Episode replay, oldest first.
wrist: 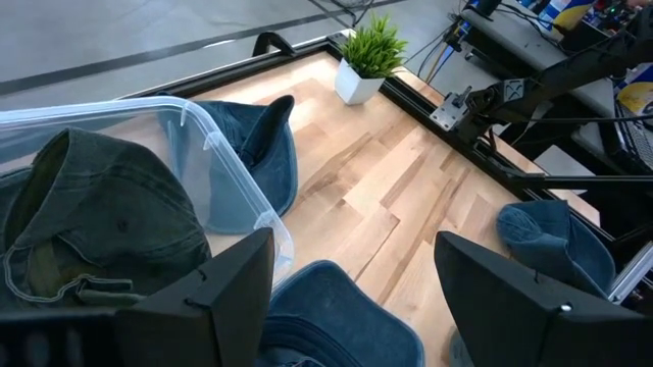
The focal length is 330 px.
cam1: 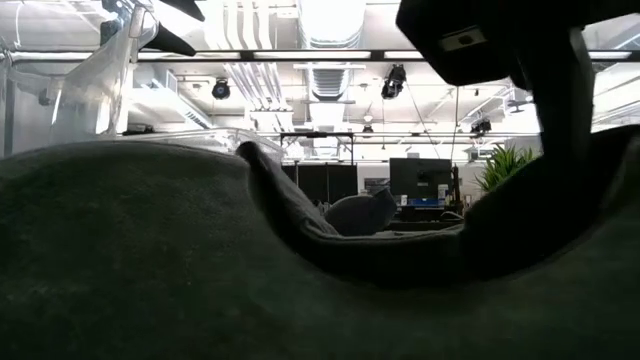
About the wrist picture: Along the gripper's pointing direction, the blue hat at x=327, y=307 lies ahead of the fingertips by 19.7 cm.
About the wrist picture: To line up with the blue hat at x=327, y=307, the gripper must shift left.
